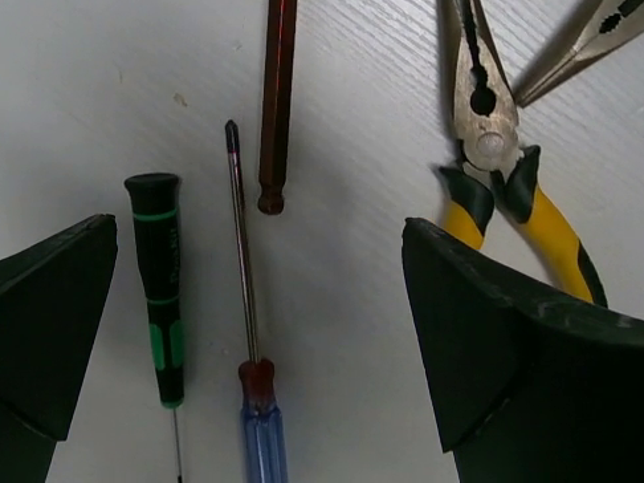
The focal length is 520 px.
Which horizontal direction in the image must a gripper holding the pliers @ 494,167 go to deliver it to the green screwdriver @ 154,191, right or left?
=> left
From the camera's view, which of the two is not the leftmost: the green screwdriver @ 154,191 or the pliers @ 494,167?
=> the pliers
